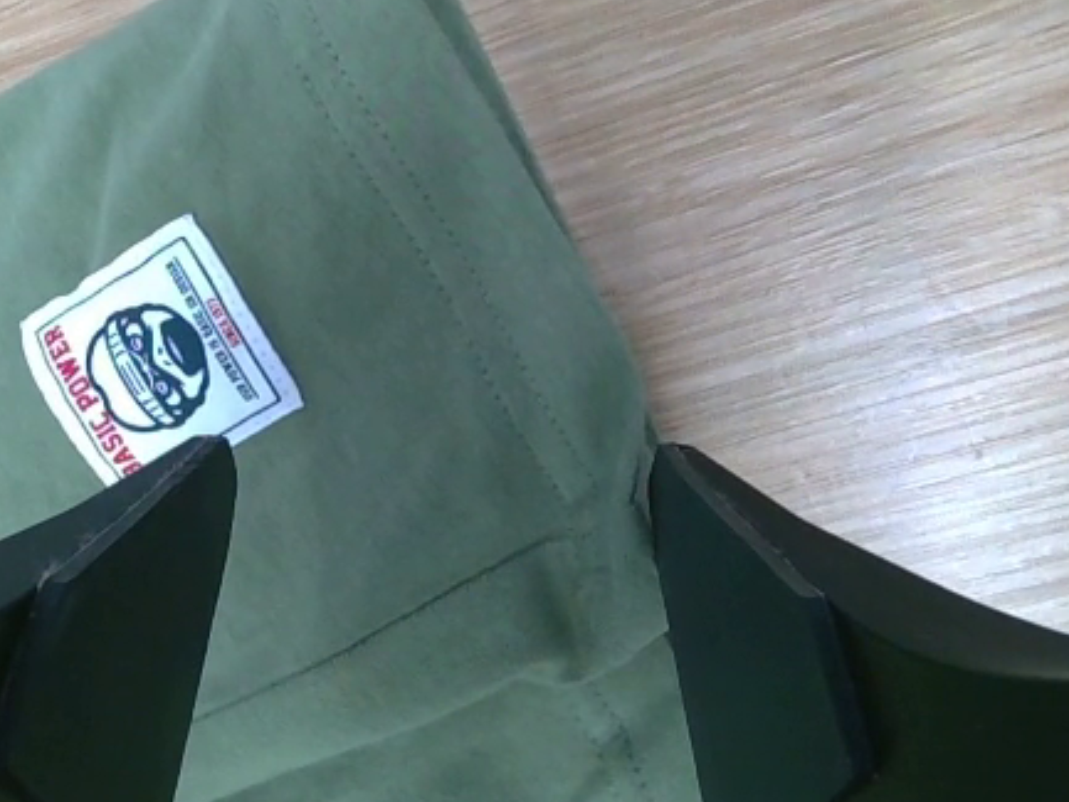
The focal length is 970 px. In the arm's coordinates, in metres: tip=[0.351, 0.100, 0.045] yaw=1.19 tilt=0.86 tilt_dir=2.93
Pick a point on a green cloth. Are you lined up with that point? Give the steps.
Green cloth: pixel (440, 756)
Where the gripper would land if it went straight down: (454, 457)
Error right in the picture ≈ -0.004 m
Error up in the picture ≈ -0.057 m
Picture right, in the arm's axes = (cos(yaw), sin(yaw)) = (cos(1.19), sin(1.19)) = (0.372, 0.928)
Picture up, in the arm's axes = (-sin(yaw), cos(yaw)) = (-0.928, 0.372)
Move = error right · picture right + error up · picture up = -0.004 · (0.372, 0.928) + (-0.057) · (-0.928, 0.372) = (0.051, -0.025) m
Goal = tip + move = (0.351, 0.100) + (0.051, -0.025) = (0.402, 0.075) m
Distance to move = √(0.051² + (-0.025)²) = 0.057 m
Lined up (within 0.02 m)? 0.057 ≥ 0.02, so no
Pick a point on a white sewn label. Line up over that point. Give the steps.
White sewn label: pixel (156, 356)
Where the gripper would land if it went straight down: (454, 457)
Error right in the picture ≈ -0.052 m
Error up in the picture ≈ 0.018 m
Picture right, in the arm's axes = (cos(yaw), sin(yaw)) = (cos(1.19), sin(1.19)) = (0.372, 0.928)
Picture up, in the arm's axes = (-sin(yaw), cos(yaw)) = (-0.928, 0.372)
Move = error right · picture right + error up · picture up = -0.052 · (0.372, 0.928) + 0.018 · (-0.928, 0.372) = (-0.036, -0.042) m
Goal = tip + move = (0.351, 0.100) + (-0.036, -0.042) = (0.315, 0.058) m
Distance to move = √((-0.036)² + (-0.042)²) = 0.055 m
Lined up before the move (within 0.02 m)? 0.055 ≥ 0.02, so no
